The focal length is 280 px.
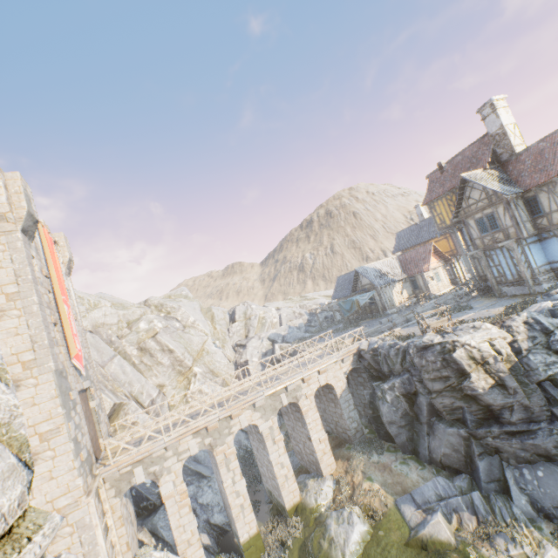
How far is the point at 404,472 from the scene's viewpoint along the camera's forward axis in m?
16.2

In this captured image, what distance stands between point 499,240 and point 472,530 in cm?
1837

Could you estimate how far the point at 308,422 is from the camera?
18.6 m

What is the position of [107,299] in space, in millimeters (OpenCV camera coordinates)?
(-21511, 2573, 35031)

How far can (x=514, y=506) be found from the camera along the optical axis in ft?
40.9

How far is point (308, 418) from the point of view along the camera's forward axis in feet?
61.4

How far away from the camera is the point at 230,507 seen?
51.9 ft

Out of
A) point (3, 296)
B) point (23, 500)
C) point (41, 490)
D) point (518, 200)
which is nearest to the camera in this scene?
point (23, 500)

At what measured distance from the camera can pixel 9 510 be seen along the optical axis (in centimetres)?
518

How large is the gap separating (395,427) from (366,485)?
379cm

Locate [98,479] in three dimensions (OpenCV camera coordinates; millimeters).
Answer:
(-8379, 9308, 12922)

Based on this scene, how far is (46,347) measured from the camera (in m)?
12.1

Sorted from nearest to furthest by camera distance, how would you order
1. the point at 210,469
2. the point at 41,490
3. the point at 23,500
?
the point at 23,500 < the point at 41,490 < the point at 210,469

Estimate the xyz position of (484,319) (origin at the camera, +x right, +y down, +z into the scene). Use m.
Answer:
(12.20, 2.41, 16.58)

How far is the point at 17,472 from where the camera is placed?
562cm

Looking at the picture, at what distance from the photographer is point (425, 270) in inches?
1283

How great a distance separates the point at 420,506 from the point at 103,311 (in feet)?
101

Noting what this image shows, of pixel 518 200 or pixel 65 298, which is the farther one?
pixel 518 200

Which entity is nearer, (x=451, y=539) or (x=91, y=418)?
(x=451, y=539)

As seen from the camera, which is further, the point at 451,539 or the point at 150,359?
the point at 150,359

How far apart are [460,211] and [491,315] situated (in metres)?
9.73

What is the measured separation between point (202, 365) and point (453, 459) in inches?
1002

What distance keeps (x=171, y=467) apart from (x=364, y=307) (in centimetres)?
2767
